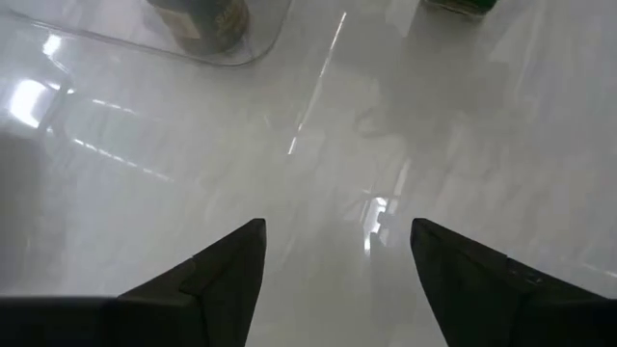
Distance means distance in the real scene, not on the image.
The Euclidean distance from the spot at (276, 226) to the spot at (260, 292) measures 4 centimetres.
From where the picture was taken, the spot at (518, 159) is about 18 centimetres away.
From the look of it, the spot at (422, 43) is 20 centimetres from the camera.
